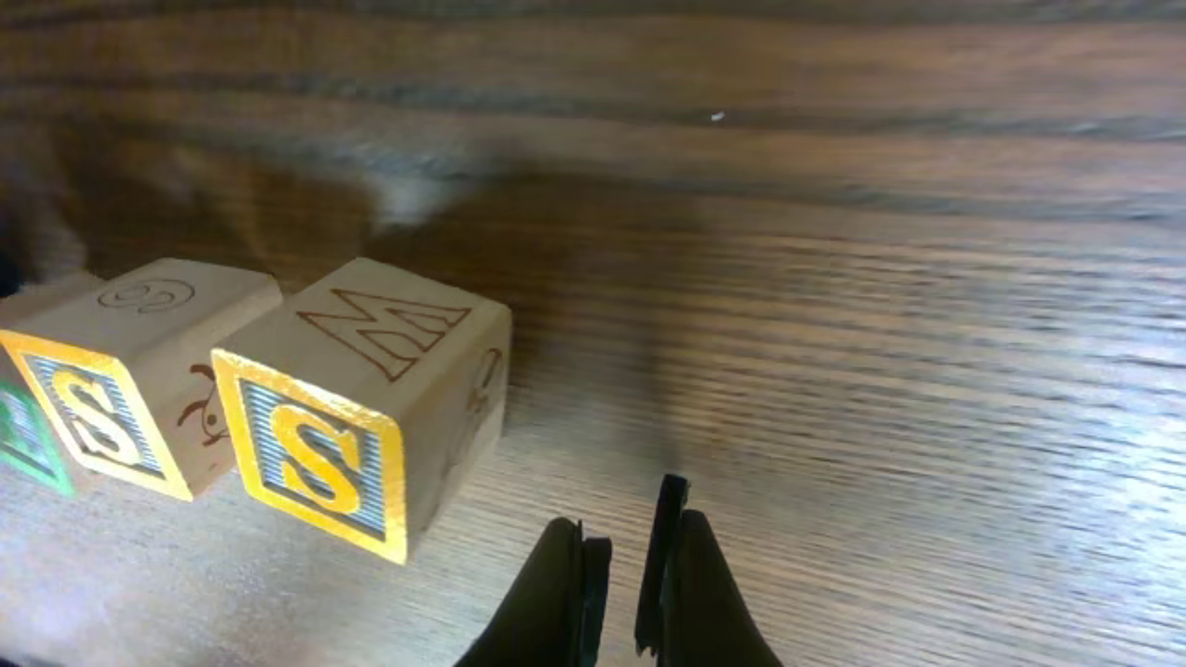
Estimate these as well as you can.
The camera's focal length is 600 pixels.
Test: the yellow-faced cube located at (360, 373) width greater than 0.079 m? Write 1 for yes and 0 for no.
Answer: 0
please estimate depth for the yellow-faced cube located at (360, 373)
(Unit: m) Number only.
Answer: 0.077
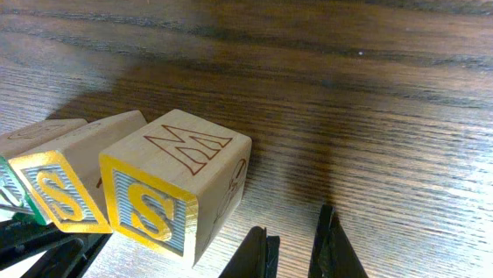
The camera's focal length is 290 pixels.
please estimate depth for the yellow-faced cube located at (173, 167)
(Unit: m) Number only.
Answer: 0.072
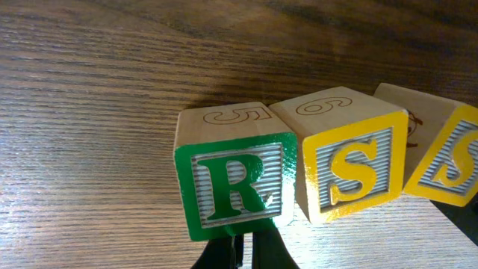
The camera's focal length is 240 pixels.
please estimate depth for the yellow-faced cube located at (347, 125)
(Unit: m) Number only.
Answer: 0.062
